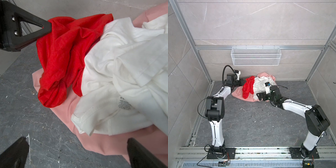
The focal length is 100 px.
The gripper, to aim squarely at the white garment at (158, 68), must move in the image up.
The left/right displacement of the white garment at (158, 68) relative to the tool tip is 11.9 centimeters to the right.
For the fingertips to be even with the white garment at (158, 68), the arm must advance 7.8 centimeters.
